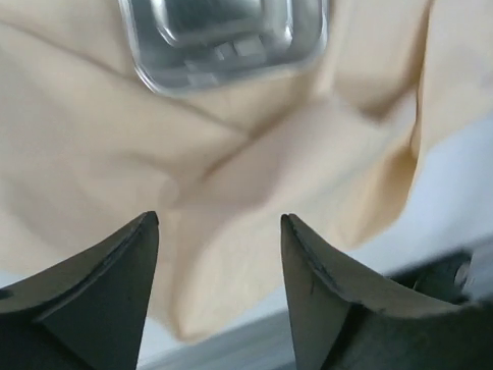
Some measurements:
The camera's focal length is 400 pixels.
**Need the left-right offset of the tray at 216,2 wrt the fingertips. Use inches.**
Looks like 0.5 inches left.

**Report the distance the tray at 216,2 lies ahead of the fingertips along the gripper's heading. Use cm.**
About 22.3 centimeters, forward only.

